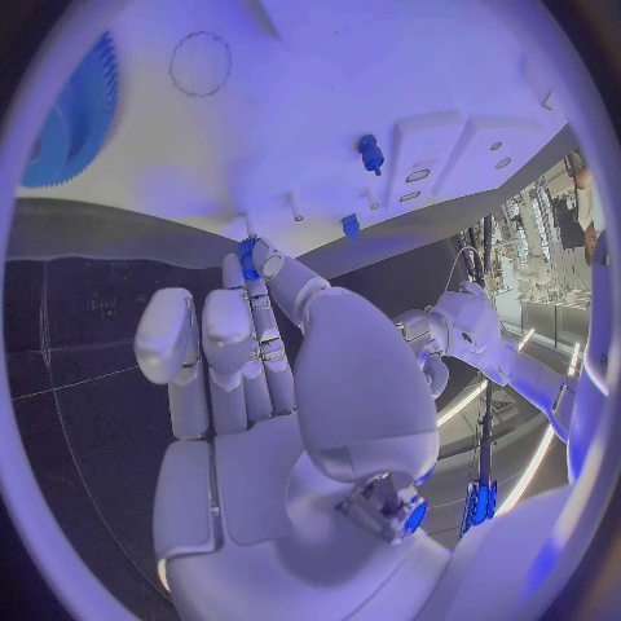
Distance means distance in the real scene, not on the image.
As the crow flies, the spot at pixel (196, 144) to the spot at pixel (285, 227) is 13 cm.
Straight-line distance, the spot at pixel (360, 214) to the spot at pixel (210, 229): 17 cm.
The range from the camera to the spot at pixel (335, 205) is 17 cm.
